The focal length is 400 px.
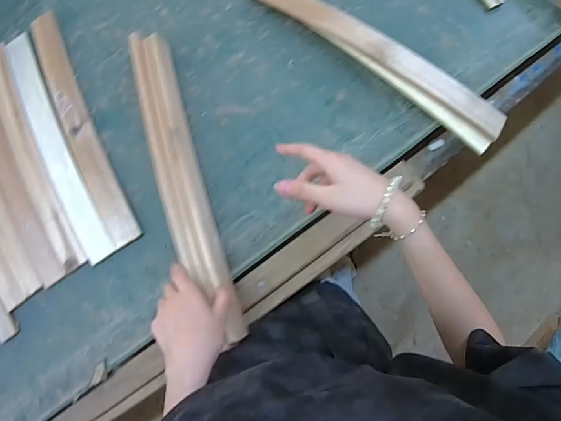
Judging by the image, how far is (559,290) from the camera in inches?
53.16

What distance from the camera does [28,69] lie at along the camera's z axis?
1.714 ft

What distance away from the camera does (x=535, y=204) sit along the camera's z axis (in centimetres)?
136.4

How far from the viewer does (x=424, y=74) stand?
1.636 ft

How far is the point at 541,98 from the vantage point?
1399 millimetres

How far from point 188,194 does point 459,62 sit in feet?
1.504

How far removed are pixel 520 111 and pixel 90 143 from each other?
1.573 m

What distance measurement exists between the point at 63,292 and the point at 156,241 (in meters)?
0.170

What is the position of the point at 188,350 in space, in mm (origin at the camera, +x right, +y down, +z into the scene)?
(-86, 127, 342)

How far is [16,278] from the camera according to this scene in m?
0.497

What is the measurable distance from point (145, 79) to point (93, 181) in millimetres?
158

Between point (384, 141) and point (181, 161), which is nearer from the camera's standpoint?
point (181, 161)

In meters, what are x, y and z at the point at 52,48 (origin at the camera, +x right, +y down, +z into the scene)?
(-0.371, -0.263, 0.527)

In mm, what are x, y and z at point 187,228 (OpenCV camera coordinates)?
(-108, 20, 453)

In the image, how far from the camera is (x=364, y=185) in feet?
1.140

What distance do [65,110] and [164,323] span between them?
363 mm

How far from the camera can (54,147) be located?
1.691ft

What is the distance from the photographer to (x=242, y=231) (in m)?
0.514

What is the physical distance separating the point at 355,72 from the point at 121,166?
368 mm

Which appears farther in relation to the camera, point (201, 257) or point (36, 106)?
point (36, 106)
